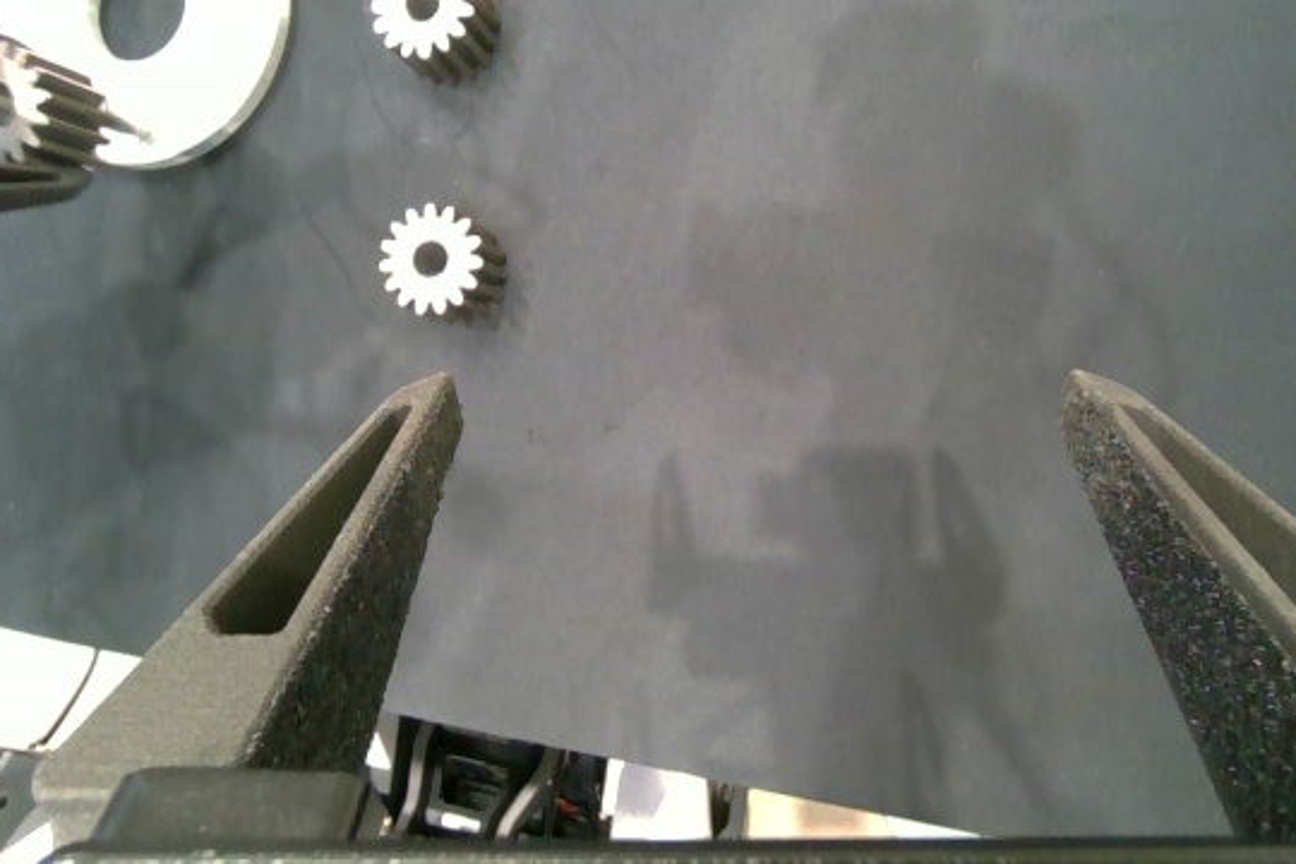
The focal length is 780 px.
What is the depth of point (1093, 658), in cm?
27.6
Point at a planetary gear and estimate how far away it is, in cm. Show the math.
Position in the image: (30, 109)
Edge pixels: (2, 162), (52, 66)
Span in the image = √((52 − 2)² + (162 − 66)²) = 108 px
True span ≈ 3.5 cm
Depth = focal length × true span ÷ span in the image = 780 × 3.5 ÷ 108 = 25.3 cm
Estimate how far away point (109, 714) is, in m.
0.07
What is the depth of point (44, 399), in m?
0.35
